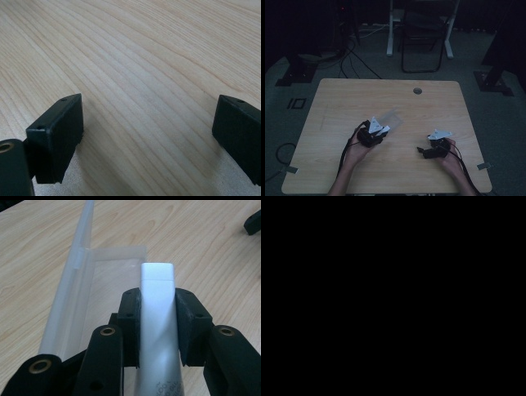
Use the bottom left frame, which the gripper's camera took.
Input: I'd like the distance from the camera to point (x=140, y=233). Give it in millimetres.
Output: 260 millimetres
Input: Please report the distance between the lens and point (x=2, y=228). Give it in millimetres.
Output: 314 millimetres
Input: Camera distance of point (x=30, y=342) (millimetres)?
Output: 189 millimetres
